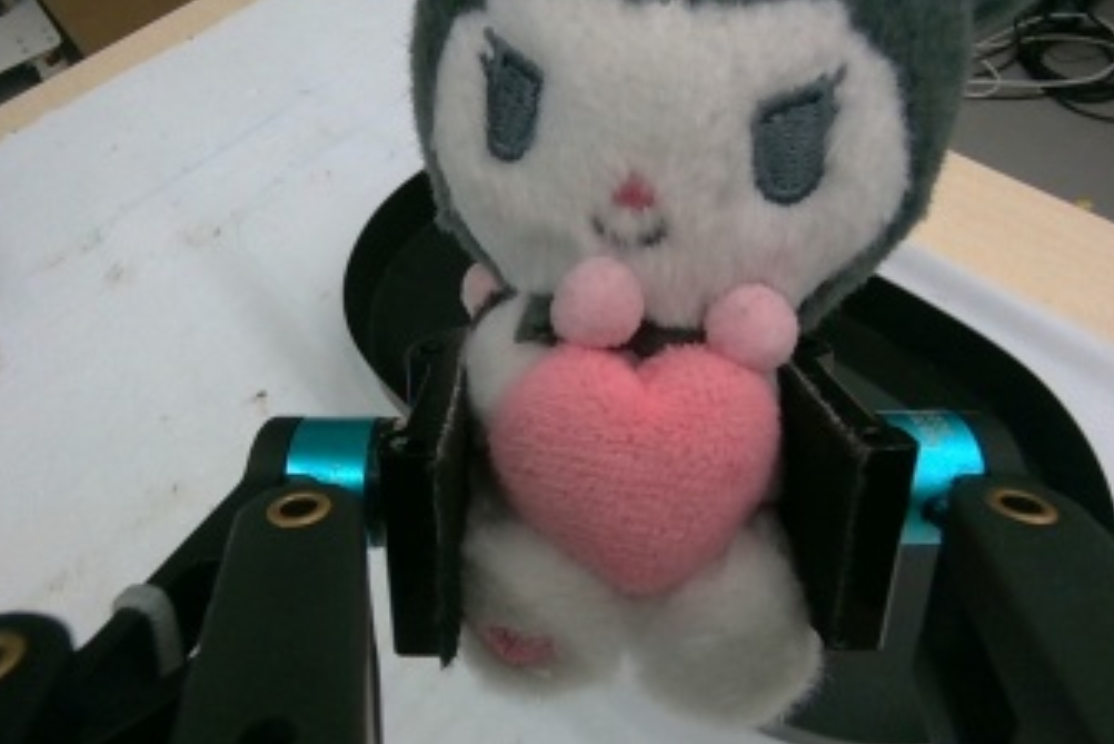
Question: To drag a selection box from the center of the plush doll to the center of the pink heart in top-origin pixel coordinates, would the y displacement be positive or negative?
Answer: Positive.

Question: If a horizontal line sweeps up the photo from its bottom edge, which would it touch first, the pink heart or the plush doll?
Answer: The pink heart.

